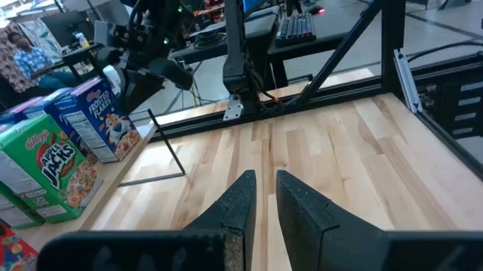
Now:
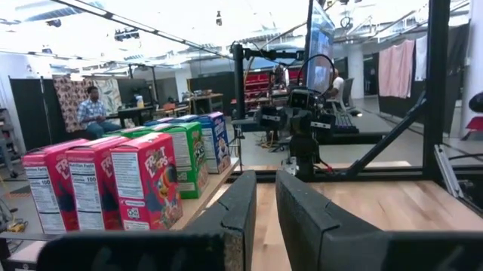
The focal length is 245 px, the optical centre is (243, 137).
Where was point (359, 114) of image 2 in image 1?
[321, 9]
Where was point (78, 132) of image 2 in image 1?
[31, 90]
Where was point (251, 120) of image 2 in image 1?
[193, 48]
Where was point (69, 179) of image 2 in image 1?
out of view
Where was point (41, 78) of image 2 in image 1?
out of view
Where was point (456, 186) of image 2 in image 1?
[416, 98]
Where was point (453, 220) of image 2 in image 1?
[406, 147]
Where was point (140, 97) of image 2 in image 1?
[81, 34]
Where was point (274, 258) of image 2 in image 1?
hidden
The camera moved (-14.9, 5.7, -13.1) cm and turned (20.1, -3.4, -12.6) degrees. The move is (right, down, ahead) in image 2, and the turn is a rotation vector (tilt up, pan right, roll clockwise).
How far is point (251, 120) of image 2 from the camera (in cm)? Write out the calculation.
Match in image 1: (193, 48)
Lens distortion: small
Corrected for the turn = (193, 48) rotated by (-20.1, 3.4, 12.6) degrees = (221, 131)
Disparity in x = 221 - 251 = -30 px
Pixels from centre = 221 - 243 = -22 px
Depth = (focal length * move right - pixels from centre * move ahead) / disparity = (245 * (-14.9) - (-22) * (-13.1)) / (-30) = (-3650.5 - 288.2) / (-30) = -3938.7 / (-30) = 131.3 cm
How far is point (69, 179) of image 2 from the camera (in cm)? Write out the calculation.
Match in image 1: out of view, so can't triangulate
Estimated depth ~ 31.5 cm
